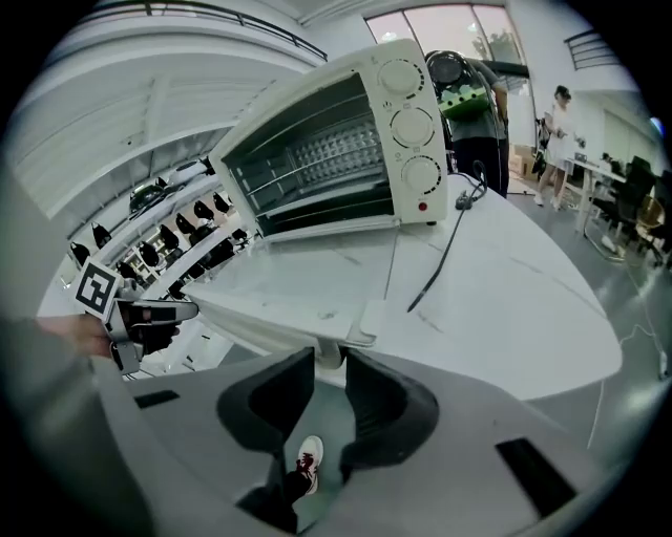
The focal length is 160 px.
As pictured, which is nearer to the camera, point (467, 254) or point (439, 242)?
point (467, 254)

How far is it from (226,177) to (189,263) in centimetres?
95.0

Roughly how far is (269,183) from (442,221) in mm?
396

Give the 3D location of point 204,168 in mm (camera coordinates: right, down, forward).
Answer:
(-995, -782, 882)

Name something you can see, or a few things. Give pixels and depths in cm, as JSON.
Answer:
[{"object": "oven", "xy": [336, 137], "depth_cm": 35.7}]

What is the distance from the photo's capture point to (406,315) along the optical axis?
5.55 inches

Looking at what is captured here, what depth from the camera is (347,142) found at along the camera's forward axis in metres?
0.358

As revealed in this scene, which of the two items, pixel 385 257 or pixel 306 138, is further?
pixel 306 138

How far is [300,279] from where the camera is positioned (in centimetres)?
23.4

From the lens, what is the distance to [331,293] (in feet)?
0.629

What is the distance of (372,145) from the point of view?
34.7cm

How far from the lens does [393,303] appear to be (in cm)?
15.6

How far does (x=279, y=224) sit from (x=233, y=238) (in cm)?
169.9

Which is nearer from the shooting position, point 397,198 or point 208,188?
point 397,198

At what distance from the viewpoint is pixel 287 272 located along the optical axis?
0.865 feet

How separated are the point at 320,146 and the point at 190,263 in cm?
110.1

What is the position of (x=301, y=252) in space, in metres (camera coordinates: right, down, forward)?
(-0.063, -0.035, 0.303)

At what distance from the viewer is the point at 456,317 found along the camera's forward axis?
0.392 ft
